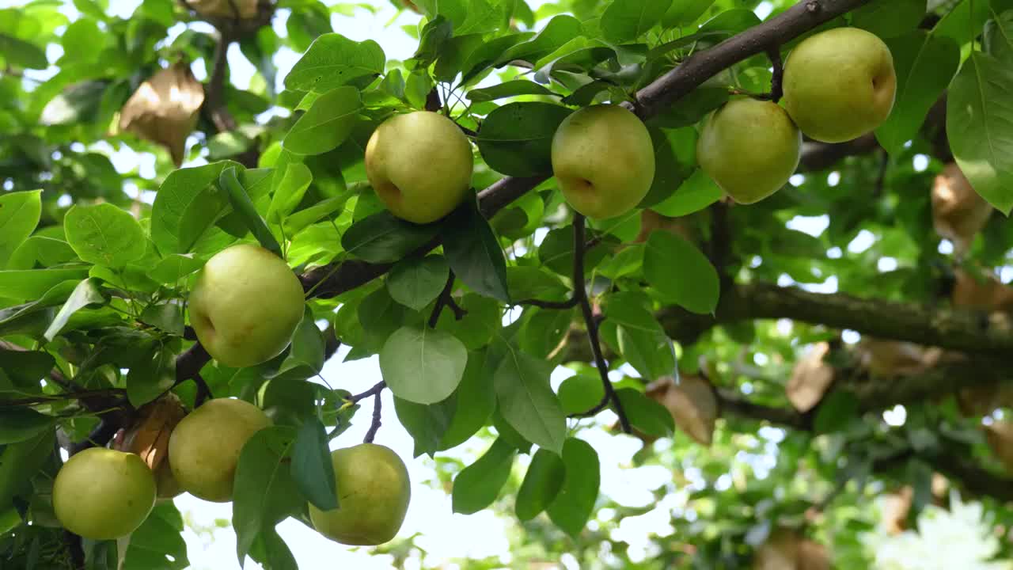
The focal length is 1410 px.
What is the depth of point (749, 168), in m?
0.907
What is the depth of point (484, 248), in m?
0.914
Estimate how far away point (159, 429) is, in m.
0.989
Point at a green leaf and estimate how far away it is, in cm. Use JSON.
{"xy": [263, 487], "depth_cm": 93.7}
